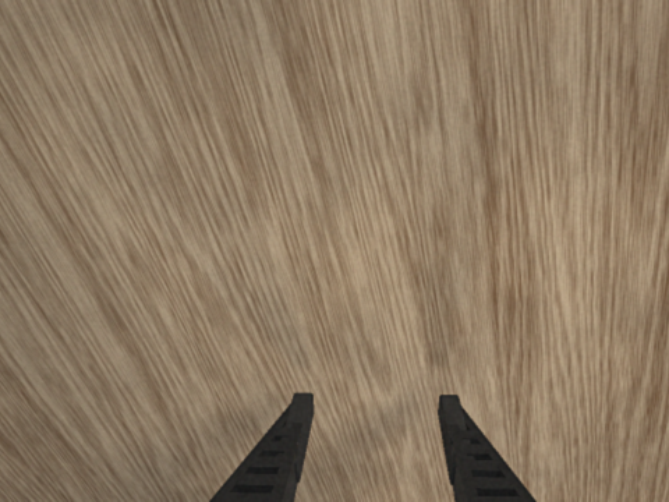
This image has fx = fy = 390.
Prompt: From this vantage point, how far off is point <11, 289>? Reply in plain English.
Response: Measured from the camera, point <11, 289> is 5.8 inches away.

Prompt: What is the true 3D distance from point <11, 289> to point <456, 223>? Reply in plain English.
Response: Point <456, 223> lies at a distance from point <11, 289> of about 6.0 inches.

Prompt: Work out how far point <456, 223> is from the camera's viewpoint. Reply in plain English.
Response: The distance from the camera to point <456, 223> is 4.8 inches.

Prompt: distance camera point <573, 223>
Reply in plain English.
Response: The range from the camera to point <573, 223> is 4.6 inches.

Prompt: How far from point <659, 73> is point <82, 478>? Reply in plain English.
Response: The straight-line distance between point <82, 478> and point <659, 73> is 10.4 inches.

